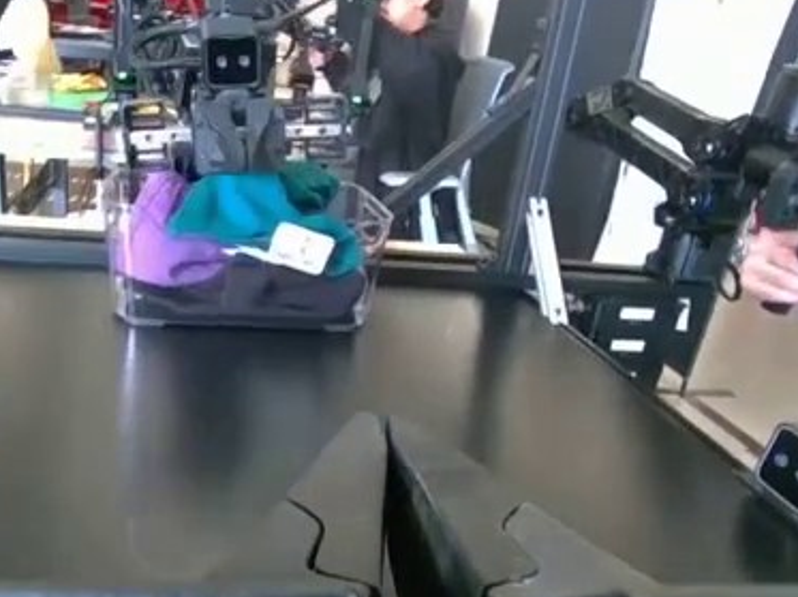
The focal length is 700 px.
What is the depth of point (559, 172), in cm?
77.9
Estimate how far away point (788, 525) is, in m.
0.432
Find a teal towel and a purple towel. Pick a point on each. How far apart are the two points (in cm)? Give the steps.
Teal towel: pixel (238, 206), depth ≈ 59.0 cm
Purple towel: pixel (157, 257), depth ≈ 59.5 cm
Offset across the image ≈ 8.3 cm
Depth offset = 59.5 - 59.0 = 0.5 cm
Straight-line distance = √(offset across the image² + depth offset²) = √(8.3² + 0.5²) = 8.3 cm
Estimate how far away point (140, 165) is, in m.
0.571
